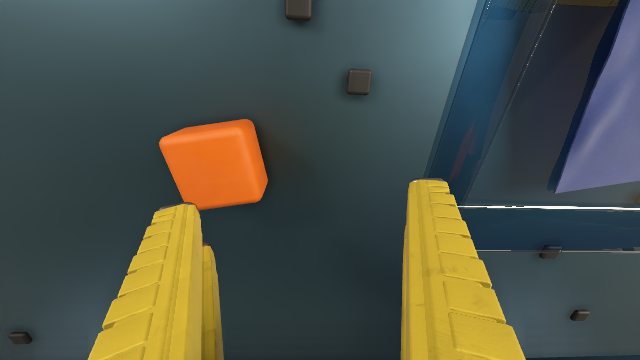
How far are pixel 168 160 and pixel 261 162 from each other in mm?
63

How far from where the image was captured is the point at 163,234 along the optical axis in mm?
103

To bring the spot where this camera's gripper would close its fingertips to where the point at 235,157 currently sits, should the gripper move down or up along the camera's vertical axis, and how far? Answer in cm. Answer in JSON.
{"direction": "up", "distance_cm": 4.0}

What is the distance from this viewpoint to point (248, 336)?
293 millimetres

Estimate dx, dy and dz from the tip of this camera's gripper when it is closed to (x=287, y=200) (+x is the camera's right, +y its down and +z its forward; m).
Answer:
(-0.022, -0.006, 0.069)

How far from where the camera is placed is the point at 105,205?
0.679 feet

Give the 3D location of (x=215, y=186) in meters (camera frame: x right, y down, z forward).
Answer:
(-0.074, 0.005, 0.163)

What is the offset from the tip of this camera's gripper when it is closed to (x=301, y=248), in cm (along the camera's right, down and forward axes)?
(-1.1, 4.6, 9.4)

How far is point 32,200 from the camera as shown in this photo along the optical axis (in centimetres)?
20.1

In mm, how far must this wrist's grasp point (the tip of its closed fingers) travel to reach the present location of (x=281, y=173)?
70

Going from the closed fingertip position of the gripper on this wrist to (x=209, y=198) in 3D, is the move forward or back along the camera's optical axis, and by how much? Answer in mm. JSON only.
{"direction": "forward", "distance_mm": 22}

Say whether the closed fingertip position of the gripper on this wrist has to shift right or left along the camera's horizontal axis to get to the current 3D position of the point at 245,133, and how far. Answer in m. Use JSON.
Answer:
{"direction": "left", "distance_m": 0.042}

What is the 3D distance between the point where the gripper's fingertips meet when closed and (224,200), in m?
0.067

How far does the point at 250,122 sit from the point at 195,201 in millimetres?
71

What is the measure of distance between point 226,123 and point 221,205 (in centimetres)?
6.0

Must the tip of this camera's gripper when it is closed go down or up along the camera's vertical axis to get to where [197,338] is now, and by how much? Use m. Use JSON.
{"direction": "down", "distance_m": 0.023}

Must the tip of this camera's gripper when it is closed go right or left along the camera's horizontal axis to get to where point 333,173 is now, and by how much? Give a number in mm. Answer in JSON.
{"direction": "right", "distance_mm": 20}

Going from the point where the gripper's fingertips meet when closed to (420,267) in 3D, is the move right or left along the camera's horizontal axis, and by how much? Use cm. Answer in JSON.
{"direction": "right", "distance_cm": 4.2}

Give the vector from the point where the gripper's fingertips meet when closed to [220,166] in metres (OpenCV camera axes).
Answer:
(-0.060, -0.034, 0.012)

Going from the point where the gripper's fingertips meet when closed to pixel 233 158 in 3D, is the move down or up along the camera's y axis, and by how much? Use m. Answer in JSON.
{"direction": "up", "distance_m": 0.039}
